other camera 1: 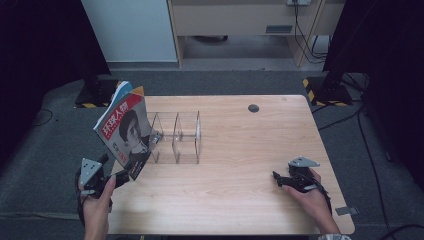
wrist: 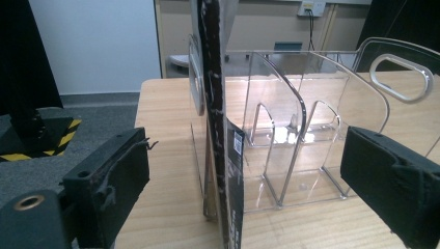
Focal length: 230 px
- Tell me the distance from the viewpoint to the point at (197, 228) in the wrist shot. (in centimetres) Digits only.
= 21.7
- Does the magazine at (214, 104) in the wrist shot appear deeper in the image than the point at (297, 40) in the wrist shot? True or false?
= false
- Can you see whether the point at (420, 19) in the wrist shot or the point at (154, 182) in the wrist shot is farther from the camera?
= point at (420, 19) in the wrist shot
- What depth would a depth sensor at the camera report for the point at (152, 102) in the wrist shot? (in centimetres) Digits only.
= 40.8
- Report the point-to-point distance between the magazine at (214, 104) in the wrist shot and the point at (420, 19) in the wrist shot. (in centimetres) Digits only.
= 178.1
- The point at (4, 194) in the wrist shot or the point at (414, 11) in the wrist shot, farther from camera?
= point at (414, 11) in the wrist shot
